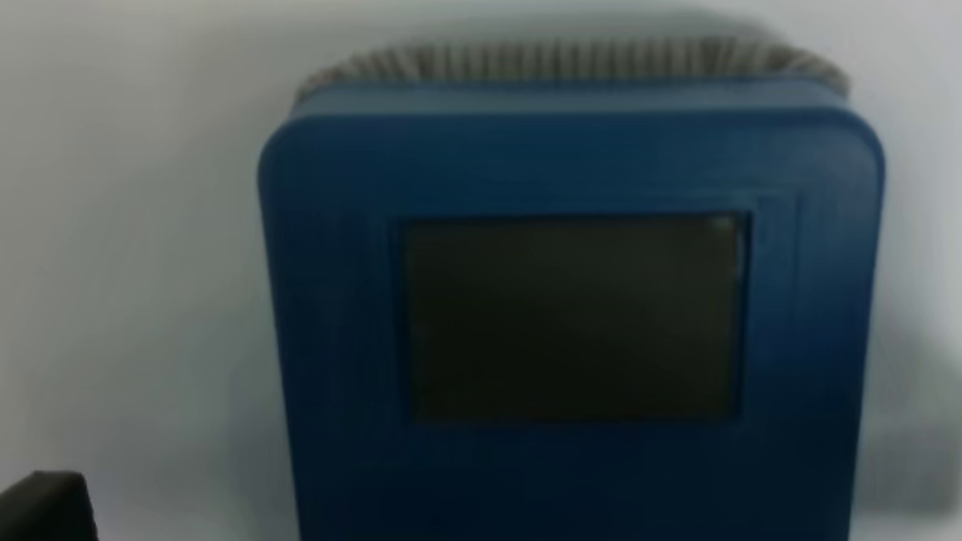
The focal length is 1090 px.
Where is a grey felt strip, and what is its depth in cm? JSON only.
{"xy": [563, 60], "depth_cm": 11.8}
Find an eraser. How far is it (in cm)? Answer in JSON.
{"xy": [572, 442], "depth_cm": 10.8}
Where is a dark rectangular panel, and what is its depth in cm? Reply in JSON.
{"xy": [572, 317], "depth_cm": 10.3}
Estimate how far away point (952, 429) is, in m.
0.12
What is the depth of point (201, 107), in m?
0.12
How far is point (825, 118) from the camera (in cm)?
9.6
